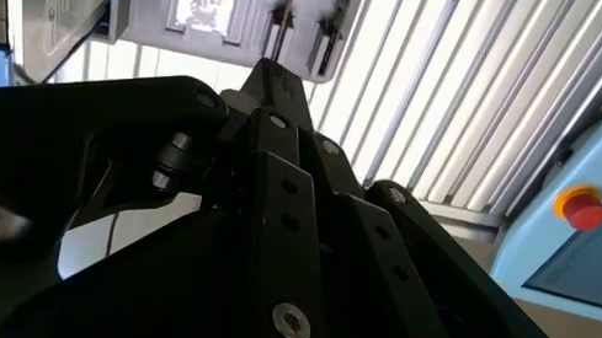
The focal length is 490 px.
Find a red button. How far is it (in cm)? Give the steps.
Pixel: (584, 210)
Edges: (572, 187), (588, 230)
Apparent span = √((588 - 572)² + (230 - 187)²) = 46 px
True span ≈ 3.5 cm
Distance from the camera = focal length · true span / apparent span = 490 · 3.5 / 46 = 37.3 cm
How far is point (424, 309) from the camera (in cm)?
7.5
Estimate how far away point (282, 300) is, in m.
0.065
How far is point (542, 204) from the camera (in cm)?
39.6
